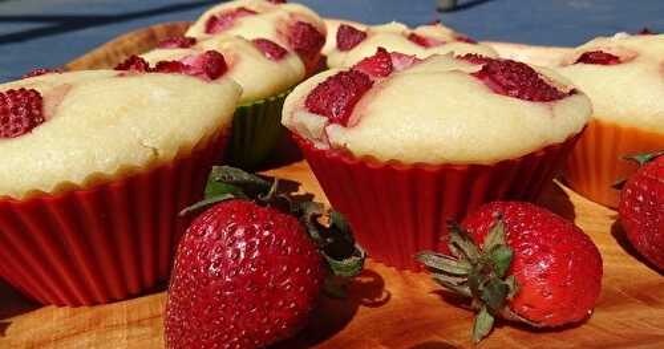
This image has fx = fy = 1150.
**Question:** Figure out the length of the strawberry green calyx at <295, 206>. In millimetres, please. Answer in a sentence.
**Answer:** It comes to about 38 mm.

**Question:** What is the length of the fresh whole strawberry at <519, 267> at its widest or tallest, whichever is longer? In millimetres, please. Answer in a sentence.
**Answer:** I'd say 39 mm.

**Question:** What's the grasp width for the fresh whole strawberry at <519, 267>? In millimetres, please. Tell me briefly.
**Answer:** 25 mm wide.

